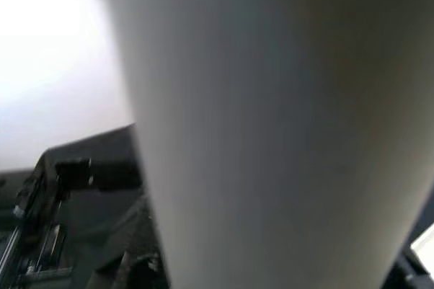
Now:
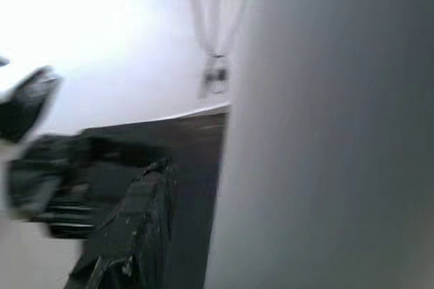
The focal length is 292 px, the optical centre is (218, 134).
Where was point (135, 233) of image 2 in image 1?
on the gripper
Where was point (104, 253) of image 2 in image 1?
on the gripper
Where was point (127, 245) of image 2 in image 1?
on the gripper
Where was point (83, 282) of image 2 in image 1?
on the gripper
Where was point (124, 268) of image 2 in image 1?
on the gripper
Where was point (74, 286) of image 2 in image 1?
on the gripper
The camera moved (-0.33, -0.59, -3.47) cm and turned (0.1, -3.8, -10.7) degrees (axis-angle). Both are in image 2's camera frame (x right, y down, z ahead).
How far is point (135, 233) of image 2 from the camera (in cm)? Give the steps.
In image 1: it moves with the camera, so can't triangulate
Depth ≈ 6.7 cm
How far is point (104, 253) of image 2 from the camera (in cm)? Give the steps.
In image 1: it moves with the camera, so can't triangulate
Depth ≈ 6.4 cm
